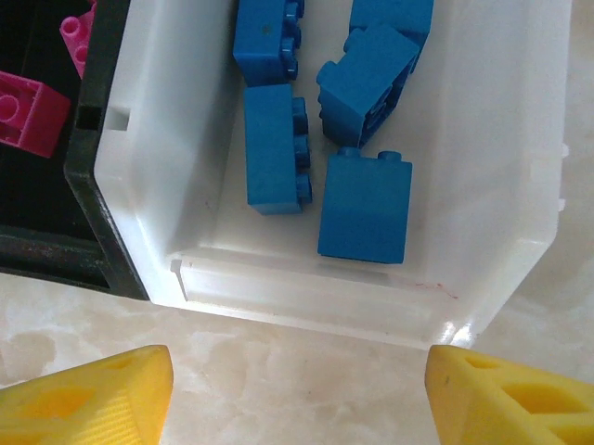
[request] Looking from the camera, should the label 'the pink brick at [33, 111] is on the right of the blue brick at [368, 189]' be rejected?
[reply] yes
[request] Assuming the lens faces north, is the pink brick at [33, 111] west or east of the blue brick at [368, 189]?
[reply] west
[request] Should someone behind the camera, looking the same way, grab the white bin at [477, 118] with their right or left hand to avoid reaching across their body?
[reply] right
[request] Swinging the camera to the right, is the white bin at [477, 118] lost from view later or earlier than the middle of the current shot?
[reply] later
